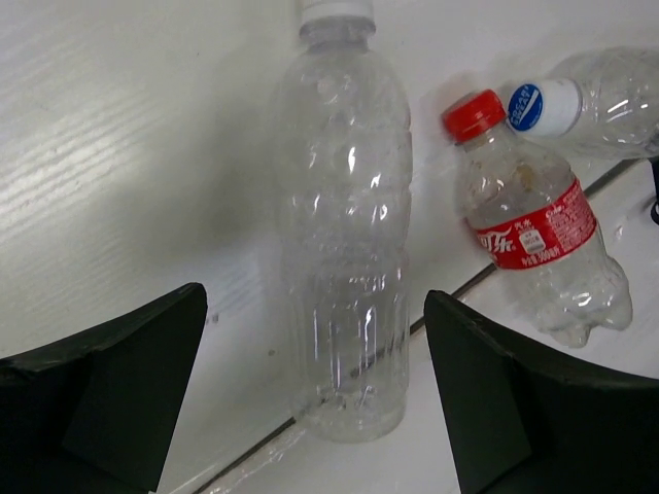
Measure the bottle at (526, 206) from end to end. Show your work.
Real size: about 15.2 cm
Opposite edges: (462, 98), (596, 325)
Apparent size = sqrt((596 - 462)^2 + (325 - 98)^2) = 264 px
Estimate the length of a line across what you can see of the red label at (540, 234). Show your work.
Real size: about 3.0 cm
Opposite edges: (530, 213), (554, 261)
Apparent size = sqrt((554 - 530)^2 + (261 - 213)^2) = 54 px
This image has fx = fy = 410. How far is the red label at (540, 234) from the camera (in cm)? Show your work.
Distance = focal length * real size / apparent size = 410 * 3.0 / 54 = 22.8 cm
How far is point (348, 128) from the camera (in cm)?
18.9
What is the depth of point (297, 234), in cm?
20.7
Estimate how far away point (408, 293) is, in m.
0.25
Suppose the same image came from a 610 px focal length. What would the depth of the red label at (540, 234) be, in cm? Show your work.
Distance = focal length * real size / apparent size = 610 * 3.0 / 54 = 33.9 cm
